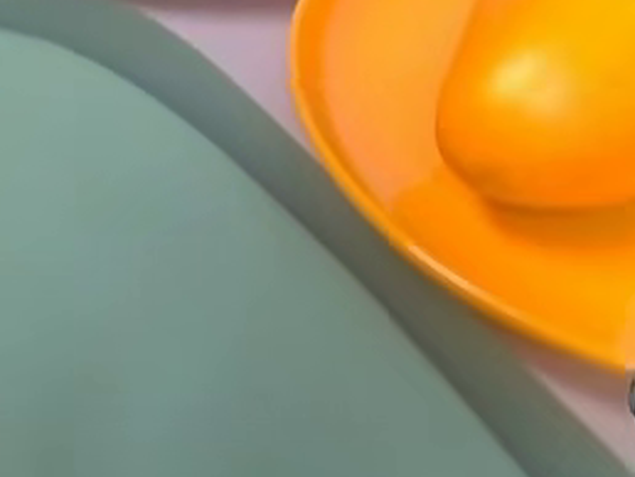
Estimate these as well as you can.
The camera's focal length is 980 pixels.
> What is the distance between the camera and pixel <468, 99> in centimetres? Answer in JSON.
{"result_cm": 20.2}
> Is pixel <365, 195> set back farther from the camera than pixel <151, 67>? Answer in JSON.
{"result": false}
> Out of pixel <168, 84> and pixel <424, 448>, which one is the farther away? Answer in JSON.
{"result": "pixel <168, 84>"}
